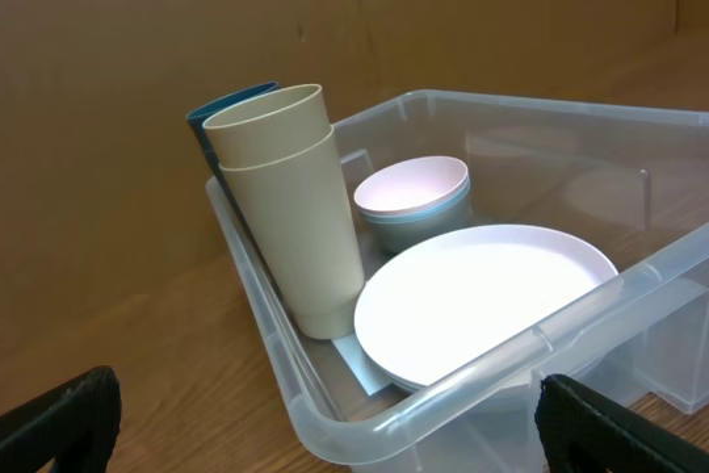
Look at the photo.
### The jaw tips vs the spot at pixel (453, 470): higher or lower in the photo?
higher

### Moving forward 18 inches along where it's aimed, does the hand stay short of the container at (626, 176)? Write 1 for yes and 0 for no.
0

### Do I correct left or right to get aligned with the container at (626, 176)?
right

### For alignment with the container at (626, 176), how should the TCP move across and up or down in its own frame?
right: 8.2 inches; down: 0.8 inches

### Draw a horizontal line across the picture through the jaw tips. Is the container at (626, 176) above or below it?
above

